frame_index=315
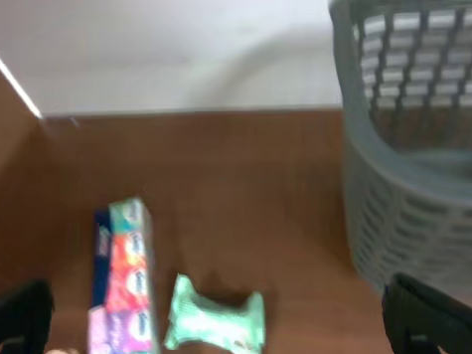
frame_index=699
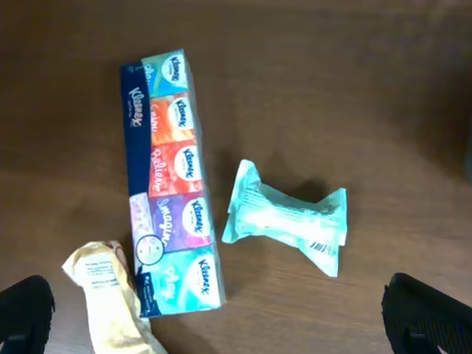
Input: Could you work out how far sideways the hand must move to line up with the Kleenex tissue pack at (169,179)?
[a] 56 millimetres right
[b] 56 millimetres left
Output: [b]
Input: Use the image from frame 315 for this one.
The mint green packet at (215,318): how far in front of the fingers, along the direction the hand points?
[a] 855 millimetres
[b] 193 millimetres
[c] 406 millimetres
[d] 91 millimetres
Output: [b]
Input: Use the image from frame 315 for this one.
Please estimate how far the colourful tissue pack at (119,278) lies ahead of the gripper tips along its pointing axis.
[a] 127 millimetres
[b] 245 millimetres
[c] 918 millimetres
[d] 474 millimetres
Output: [b]
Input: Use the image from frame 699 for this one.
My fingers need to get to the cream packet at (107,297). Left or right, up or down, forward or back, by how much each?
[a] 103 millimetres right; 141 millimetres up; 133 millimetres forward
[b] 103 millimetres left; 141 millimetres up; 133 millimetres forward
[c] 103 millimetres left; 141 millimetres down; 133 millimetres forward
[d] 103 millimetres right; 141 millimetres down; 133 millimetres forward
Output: [c]
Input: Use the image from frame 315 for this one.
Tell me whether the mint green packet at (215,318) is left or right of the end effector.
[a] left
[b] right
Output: [a]
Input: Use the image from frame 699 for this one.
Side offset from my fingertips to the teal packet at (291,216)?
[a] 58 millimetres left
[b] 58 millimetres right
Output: [b]
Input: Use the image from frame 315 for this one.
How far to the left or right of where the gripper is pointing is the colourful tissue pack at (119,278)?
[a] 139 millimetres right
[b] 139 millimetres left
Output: [b]
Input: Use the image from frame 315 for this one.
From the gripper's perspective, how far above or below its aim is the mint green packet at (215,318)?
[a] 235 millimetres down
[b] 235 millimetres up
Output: [a]
